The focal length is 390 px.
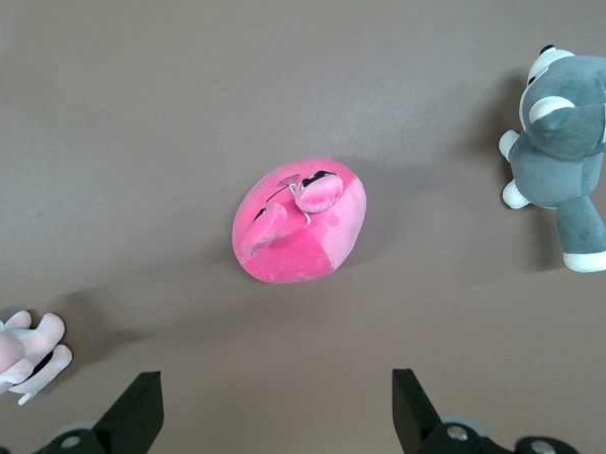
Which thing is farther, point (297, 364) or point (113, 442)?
point (297, 364)

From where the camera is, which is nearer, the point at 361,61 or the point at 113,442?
the point at 113,442

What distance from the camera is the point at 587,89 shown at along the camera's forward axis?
0.41 metres

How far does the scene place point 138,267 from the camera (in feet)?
2.00

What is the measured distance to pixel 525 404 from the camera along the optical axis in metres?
0.61

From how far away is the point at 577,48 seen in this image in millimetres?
544

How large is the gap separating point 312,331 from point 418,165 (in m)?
0.30

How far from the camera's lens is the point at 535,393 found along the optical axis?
609 millimetres

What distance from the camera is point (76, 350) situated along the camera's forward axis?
629 millimetres

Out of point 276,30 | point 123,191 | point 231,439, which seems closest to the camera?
point 276,30

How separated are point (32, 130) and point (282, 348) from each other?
50.5 centimetres

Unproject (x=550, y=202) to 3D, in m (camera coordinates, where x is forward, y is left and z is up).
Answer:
(0.512, -0.327, 0.032)

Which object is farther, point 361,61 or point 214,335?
point 214,335

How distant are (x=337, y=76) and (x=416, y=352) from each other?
0.43 m

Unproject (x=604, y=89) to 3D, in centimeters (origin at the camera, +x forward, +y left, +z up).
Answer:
(40.5, -31.3, 14.3)

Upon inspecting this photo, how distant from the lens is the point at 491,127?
56.3 cm

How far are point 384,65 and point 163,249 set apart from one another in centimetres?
42.7

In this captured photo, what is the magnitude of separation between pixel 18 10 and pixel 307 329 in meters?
0.63

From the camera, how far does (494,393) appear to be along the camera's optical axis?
2.007 ft

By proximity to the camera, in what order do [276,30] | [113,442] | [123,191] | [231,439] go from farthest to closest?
[231,439] → [123,191] → [276,30] → [113,442]

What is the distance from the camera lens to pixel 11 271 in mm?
618

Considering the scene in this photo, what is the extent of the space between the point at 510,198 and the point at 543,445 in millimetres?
530

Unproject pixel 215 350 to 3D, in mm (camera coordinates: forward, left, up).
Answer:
(620, 139, -197)
